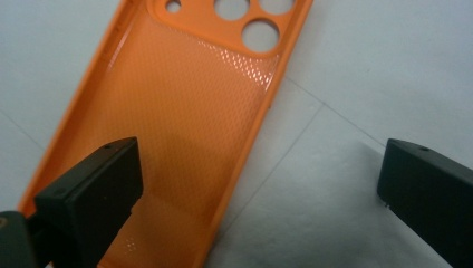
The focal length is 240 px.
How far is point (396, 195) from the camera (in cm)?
7.7
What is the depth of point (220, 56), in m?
0.110
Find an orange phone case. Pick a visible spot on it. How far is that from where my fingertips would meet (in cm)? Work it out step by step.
Where the fingertips would meet: at (255, 147), depth ≈ 11.2 cm
Orange phone case: at (179, 123), depth ≈ 10.7 cm
Ahead = object depth - fingertip depth = 10.7 - 11.2 = -0.5 cm
Right of the fingertips ≈ -3.4 cm
Down from the fingertips ≈ -1.1 cm
Total distance = sqrt(ahead^2 + right^2 + down^2) = sqrt((-0.5)^2 + (-3.4)^2 + (-1.1)^2) = 3.6 cm
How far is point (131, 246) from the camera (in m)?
0.101
